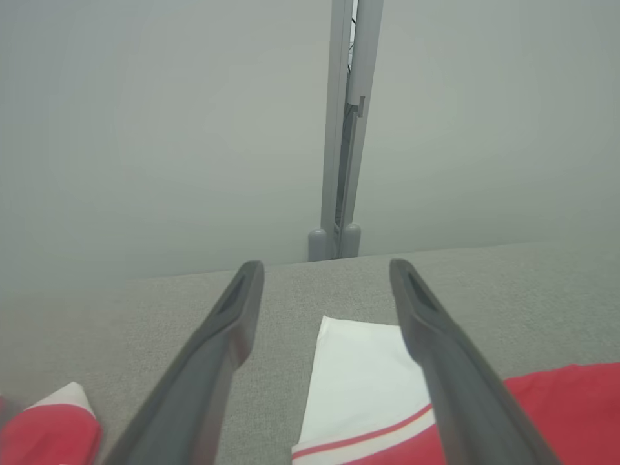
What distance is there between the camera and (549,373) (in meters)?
0.25

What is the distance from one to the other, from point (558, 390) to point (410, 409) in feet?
0.42

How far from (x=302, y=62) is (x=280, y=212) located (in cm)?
26.5

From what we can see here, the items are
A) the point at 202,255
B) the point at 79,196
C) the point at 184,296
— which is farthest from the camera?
the point at 202,255

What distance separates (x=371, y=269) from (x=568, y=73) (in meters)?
0.54

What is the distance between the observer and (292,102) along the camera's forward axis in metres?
0.52

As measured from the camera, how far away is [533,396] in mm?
231

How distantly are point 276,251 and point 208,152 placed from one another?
0.806ft

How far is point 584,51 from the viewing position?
1.715 ft

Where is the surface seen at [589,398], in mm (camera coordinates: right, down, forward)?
(230, 136, 230)

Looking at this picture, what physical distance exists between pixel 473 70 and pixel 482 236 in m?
0.39

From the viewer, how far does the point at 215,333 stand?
0.08 metres

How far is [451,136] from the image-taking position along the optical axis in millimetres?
594

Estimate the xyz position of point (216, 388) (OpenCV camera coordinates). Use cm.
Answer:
(-2.0, 3.4, 6.8)

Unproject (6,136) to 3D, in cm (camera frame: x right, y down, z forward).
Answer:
(-45.7, -14.5, 49.3)

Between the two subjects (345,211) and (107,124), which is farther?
(345,211)

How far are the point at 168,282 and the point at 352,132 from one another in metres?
0.39

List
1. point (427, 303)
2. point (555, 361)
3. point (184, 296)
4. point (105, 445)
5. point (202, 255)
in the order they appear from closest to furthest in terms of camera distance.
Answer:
1. point (427, 303)
2. point (105, 445)
3. point (555, 361)
4. point (184, 296)
5. point (202, 255)

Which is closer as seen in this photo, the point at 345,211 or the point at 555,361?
the point at 555,361

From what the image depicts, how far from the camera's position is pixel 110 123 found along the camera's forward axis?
504mm

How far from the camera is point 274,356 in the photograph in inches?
10.86

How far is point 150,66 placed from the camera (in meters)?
0.47

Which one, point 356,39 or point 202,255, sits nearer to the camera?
point 356,39
